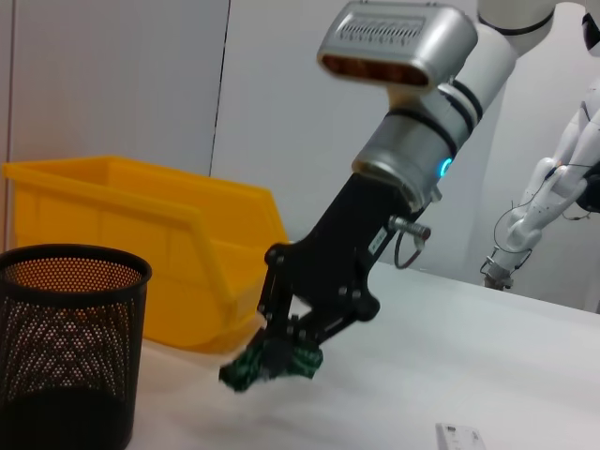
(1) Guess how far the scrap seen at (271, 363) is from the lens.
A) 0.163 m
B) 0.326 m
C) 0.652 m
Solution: B) 0.326 m
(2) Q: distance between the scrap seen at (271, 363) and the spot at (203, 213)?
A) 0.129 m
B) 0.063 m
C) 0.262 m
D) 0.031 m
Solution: C) 0.262 m
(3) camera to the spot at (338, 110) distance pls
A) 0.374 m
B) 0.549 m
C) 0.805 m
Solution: C) 0.805 m
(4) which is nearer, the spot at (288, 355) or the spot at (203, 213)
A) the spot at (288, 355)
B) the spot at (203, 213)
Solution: A) the spot at (288, 355)
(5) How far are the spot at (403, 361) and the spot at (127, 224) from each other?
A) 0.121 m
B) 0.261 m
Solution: B) 0.261 m
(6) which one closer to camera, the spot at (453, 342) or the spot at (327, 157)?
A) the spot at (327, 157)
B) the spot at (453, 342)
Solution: B) the spot at (453, 342)
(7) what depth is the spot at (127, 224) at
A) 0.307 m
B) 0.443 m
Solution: B) 0.443 m
